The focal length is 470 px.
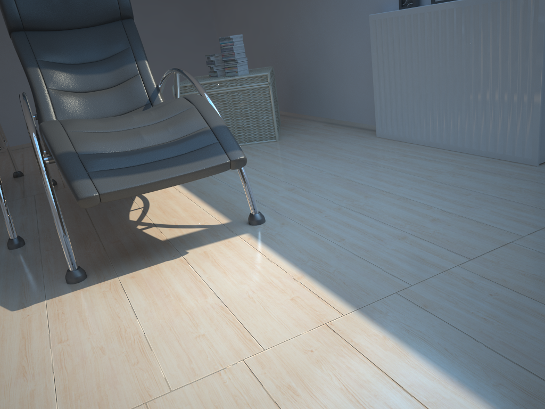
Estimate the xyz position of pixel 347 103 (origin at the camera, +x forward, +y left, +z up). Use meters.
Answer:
(3.69, -0.59, 0.79)

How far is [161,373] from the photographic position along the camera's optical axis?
1.19 meters

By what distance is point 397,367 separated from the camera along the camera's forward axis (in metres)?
1.09

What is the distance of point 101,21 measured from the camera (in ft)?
9.54

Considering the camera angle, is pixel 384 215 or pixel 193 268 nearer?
pixel 193 268

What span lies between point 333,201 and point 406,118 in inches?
43.1

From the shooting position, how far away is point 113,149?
1.81 metres

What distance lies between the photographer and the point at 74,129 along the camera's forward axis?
1.88 m

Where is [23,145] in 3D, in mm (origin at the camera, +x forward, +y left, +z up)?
(5012, 2648, 630)

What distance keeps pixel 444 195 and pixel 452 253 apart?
571mm

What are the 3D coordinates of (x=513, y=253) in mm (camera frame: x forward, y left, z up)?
(1515, -773, -158)

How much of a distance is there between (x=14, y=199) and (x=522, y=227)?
2878mm

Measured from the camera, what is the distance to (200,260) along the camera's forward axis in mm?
1790

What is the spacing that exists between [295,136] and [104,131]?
6.54 feet

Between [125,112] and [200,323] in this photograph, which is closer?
[200,323]

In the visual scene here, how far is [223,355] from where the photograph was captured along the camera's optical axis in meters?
1.23

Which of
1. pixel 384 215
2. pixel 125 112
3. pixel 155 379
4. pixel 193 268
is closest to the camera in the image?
pixel 155 379

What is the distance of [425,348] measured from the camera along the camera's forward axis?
1.14 metres

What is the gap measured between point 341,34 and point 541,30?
1674 millimetres

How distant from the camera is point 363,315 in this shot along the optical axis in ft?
4.29

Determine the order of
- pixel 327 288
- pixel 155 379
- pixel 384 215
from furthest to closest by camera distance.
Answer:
pixel 384 215 > pixel 327 288 > pixel 155 379

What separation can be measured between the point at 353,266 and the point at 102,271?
96cm

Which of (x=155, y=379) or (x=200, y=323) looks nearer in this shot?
(x=155, y=379)
